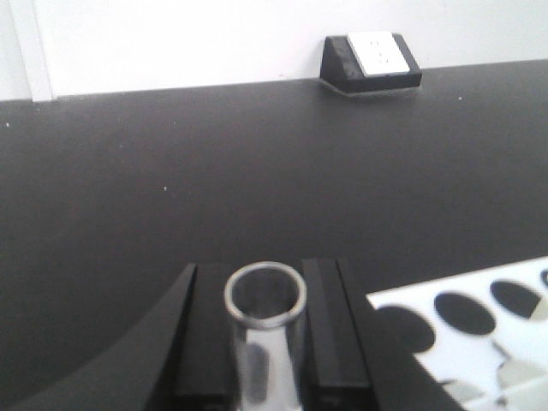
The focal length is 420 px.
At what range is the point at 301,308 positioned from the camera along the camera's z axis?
0.291ft

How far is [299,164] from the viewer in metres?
0.465

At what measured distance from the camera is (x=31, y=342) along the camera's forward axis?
25.6 centimetres

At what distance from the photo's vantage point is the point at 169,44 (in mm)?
613

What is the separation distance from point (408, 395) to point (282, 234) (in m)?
0.290

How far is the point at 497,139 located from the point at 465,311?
45.3 centimetres

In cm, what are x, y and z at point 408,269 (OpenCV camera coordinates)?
(11.1, 6.4, 33.1)

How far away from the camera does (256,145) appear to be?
0.498 m

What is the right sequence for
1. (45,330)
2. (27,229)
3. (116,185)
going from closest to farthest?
(45,330) → (27,229) → (116,185)

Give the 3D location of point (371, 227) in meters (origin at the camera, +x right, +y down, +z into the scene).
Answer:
(0.093, 0.035, 0.374)

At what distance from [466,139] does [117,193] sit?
43.1 cm

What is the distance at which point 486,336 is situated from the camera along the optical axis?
162 millimetres

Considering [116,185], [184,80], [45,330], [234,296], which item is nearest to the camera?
[234,296]

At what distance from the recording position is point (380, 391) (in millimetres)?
70

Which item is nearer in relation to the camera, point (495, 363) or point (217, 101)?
point (495, 363)

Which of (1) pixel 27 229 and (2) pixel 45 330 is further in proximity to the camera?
(1) pixel 27 229

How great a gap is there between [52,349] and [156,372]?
22.0cm

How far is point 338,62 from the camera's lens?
679mm

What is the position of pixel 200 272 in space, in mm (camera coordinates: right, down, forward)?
(-17, 22, 110)

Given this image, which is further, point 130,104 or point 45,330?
point 130,104

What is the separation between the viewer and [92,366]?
0.241 ft

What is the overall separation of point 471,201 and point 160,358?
1.348ft

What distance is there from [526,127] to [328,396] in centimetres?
63.5
